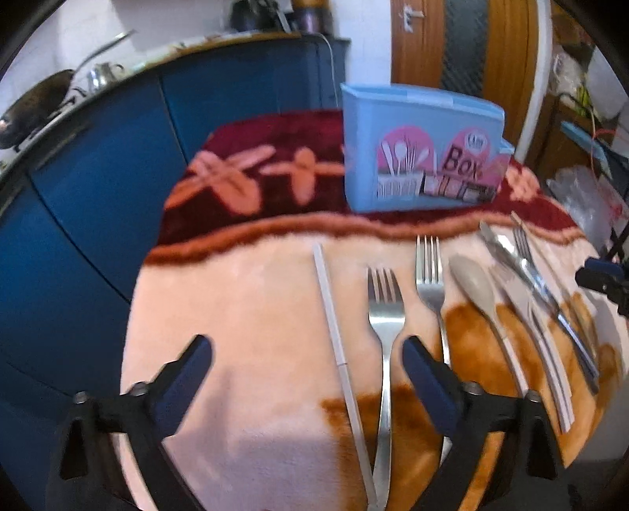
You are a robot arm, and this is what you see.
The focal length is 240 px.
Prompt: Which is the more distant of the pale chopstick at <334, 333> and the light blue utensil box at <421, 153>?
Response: the light blue utensil box

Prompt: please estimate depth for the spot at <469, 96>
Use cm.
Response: 88.0 centimeters

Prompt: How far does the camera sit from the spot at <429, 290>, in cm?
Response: 15.8 centimeters

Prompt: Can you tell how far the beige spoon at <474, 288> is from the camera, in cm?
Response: 15.1 centimeters

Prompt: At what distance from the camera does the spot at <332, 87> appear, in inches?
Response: 43.4 inches

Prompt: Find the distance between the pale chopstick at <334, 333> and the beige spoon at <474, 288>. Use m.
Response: 0.111 meters

